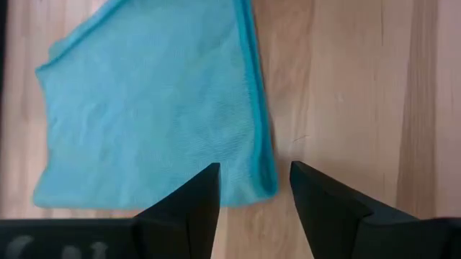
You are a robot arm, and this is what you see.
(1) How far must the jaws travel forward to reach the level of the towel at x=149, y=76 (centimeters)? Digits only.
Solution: 10.4
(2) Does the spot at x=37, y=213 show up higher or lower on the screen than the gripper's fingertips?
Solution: lower
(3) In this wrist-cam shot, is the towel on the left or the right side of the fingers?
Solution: left
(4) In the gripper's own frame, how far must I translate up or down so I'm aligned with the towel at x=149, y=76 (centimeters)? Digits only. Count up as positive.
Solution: 3.2
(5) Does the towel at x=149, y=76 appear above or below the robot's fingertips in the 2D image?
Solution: above
